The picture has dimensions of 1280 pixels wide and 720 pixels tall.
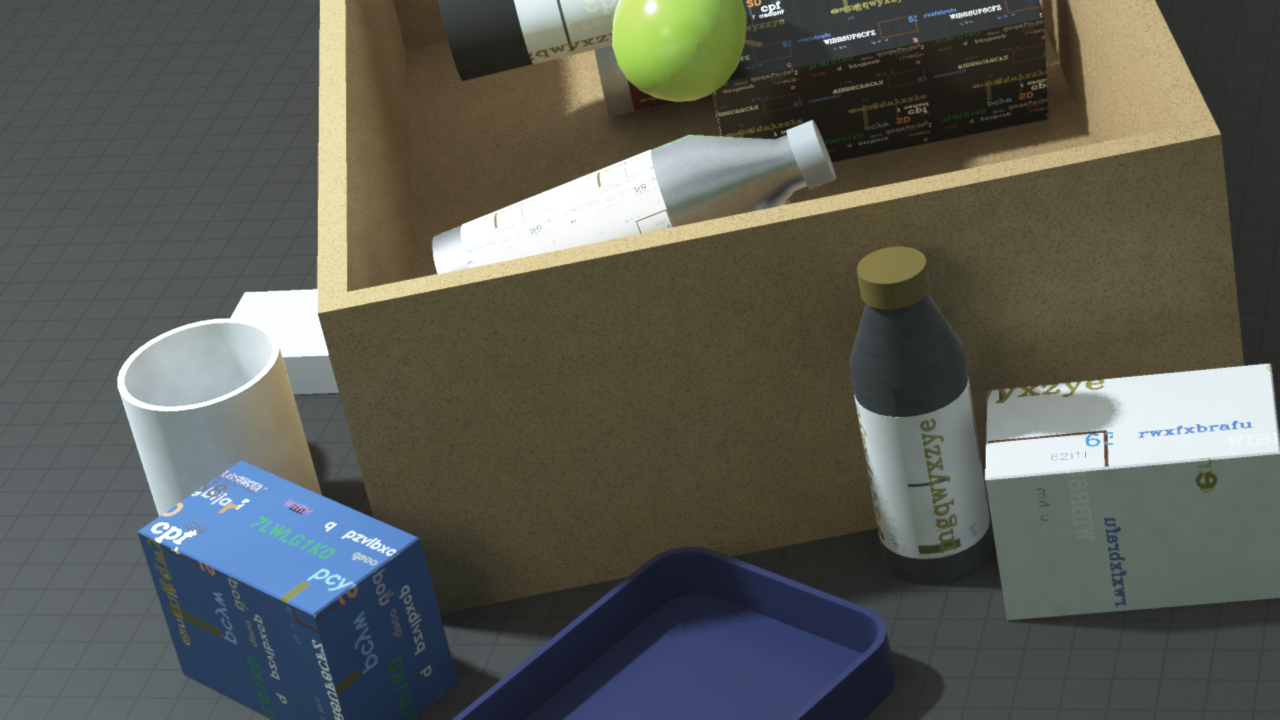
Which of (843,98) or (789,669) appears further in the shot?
(843,98)

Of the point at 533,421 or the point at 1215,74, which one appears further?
the point at 1215,74

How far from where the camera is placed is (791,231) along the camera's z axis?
1.436 meters

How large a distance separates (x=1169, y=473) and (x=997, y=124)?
17.64 inches

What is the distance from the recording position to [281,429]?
1.561 meters

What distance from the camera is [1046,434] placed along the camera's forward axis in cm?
142.5

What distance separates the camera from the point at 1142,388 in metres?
1.441

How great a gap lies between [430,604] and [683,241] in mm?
195

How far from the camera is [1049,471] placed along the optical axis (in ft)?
4.597

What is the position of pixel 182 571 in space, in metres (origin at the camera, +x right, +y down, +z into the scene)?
(-0.204, 0.094, 1.469)

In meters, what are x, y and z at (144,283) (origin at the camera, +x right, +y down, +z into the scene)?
(-0.277, -0.043, 1.844)

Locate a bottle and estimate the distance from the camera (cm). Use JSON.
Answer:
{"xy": [917, 426], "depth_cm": 143.1}

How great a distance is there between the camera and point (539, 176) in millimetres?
1859

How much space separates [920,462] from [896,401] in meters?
0.033

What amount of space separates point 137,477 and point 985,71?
498mm

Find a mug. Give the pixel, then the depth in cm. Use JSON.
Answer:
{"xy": [219, 424], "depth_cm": 153.7}

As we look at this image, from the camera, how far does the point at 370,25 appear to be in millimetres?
1820

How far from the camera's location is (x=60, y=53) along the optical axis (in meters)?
2.119

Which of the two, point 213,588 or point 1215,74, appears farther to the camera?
point 1215,74
